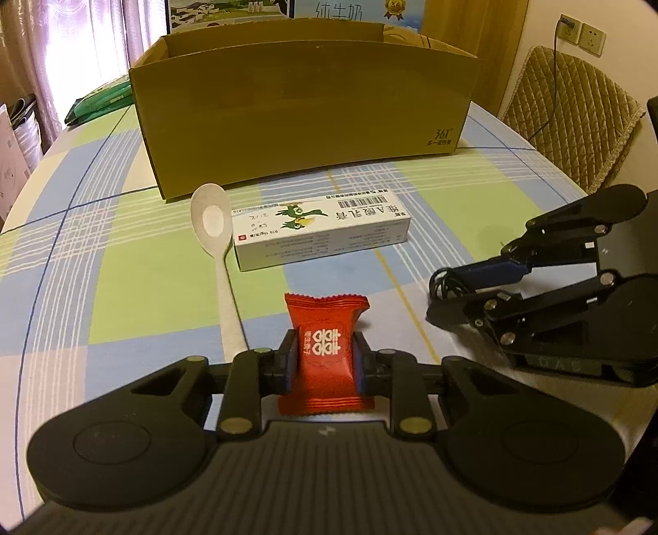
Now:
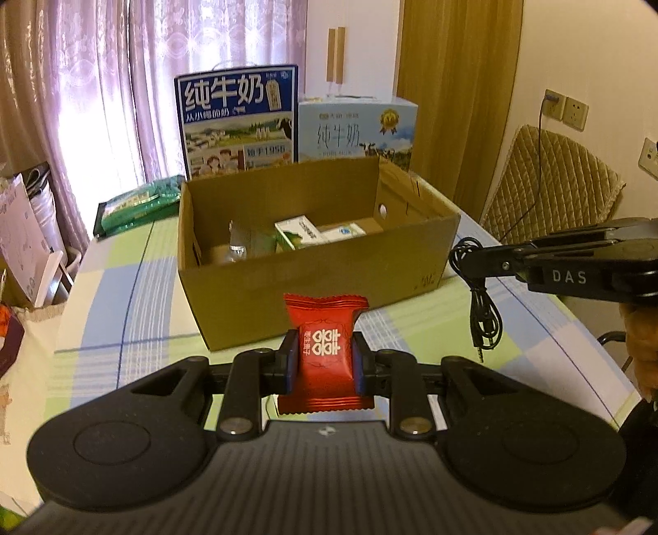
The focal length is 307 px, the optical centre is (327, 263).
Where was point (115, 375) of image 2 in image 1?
[51, 242]
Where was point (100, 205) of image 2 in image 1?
[77, 100]
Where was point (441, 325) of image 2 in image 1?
[463, 187]
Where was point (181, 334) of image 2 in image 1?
[136, 189]
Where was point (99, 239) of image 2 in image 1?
[70, 127]
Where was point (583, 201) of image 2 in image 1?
[601, 123]
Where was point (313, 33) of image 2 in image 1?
out of view
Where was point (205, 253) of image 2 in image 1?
hidden
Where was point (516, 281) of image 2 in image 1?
[542, 168]
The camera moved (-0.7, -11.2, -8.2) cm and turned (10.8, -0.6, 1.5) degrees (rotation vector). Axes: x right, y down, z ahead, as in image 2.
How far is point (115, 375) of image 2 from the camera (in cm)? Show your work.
In image 1: (51, 242)
Lens distortion: too large to triangulate
Estimated depth ≈ 29.4 cm
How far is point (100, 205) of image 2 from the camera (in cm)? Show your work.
In image 1: (77, 100)
Lens distortion: too large to triangulate
Estimated depth ≈ 55.8 cm
